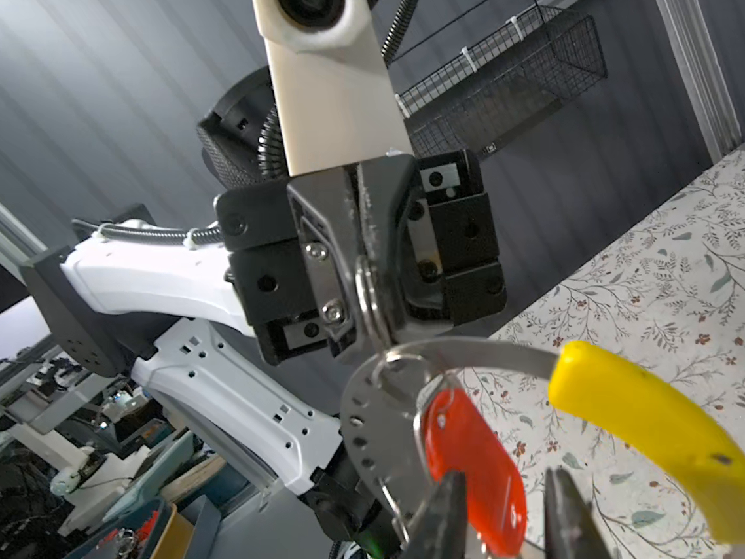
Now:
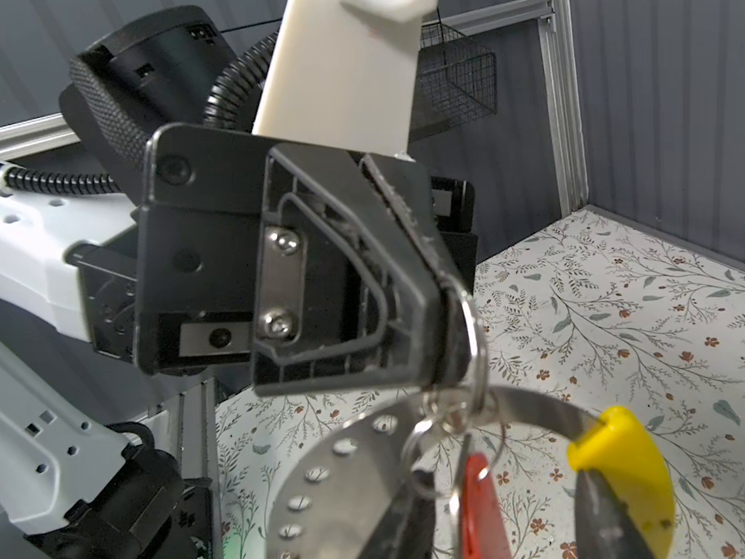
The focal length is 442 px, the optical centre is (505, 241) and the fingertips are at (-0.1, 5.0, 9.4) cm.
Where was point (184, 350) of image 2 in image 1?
[291, 344]
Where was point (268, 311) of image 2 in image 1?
[324, 304]
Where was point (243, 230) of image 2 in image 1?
[292, 250]
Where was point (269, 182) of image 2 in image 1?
[294, 211]
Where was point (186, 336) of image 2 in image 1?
[289, 334]
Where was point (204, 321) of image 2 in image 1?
[298, 321]
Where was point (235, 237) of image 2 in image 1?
[289, 257]
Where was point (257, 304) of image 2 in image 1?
[317, 301]
